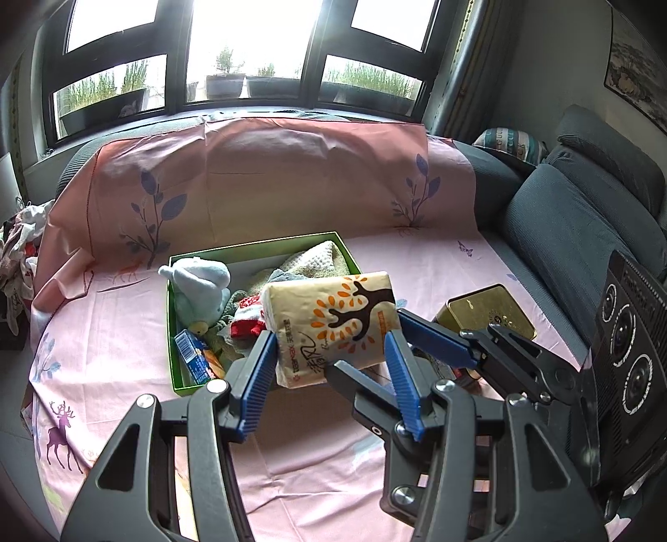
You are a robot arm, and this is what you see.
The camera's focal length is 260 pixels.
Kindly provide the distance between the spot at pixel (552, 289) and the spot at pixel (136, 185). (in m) about 1.105 m
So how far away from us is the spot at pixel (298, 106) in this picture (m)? about 0.959 m
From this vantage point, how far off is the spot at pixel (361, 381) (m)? about 0.100 m
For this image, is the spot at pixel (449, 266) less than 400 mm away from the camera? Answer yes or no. no
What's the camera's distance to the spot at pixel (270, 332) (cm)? about 11.2 cm
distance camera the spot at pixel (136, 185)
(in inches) about 13.5 in
